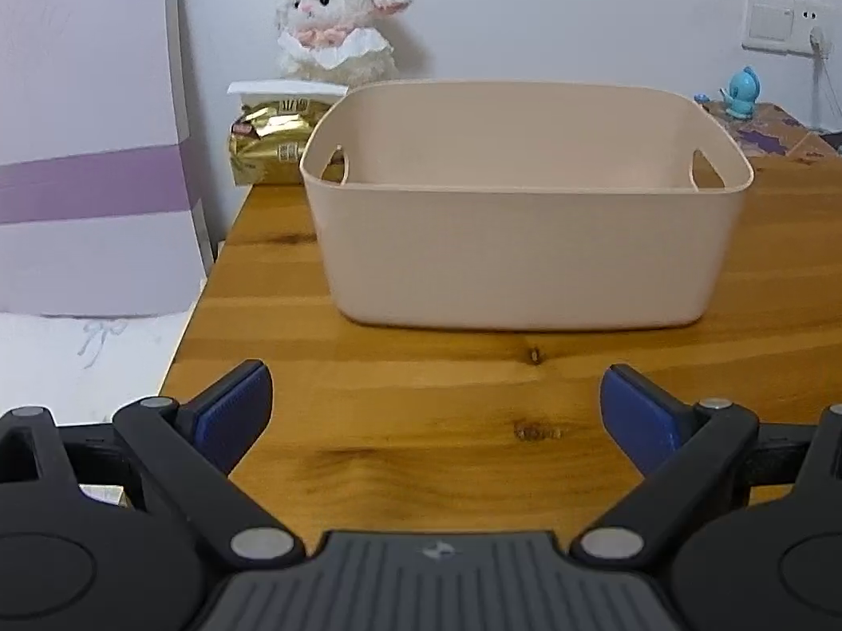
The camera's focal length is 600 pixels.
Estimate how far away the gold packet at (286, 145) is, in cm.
62.9
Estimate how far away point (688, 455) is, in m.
0.08
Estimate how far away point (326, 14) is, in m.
0.64
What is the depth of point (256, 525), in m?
0.06
